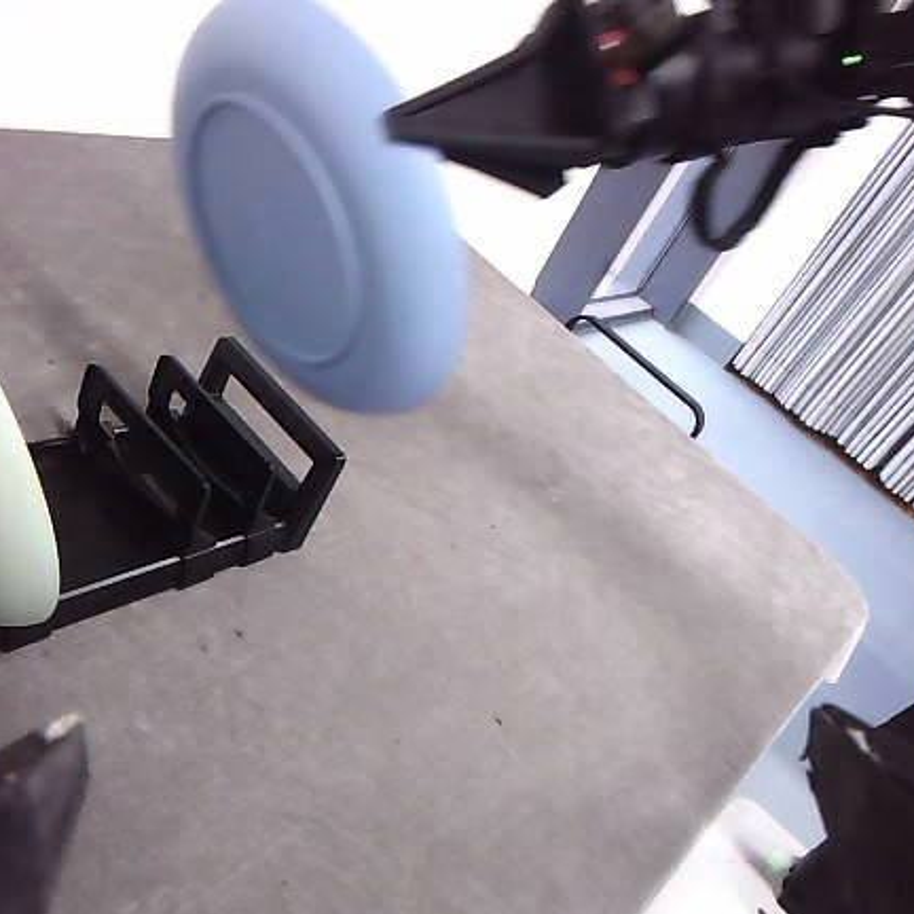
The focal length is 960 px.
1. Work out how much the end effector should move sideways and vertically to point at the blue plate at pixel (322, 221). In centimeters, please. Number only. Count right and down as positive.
(-5.5, -4.3)
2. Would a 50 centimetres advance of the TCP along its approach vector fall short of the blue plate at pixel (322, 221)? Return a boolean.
false
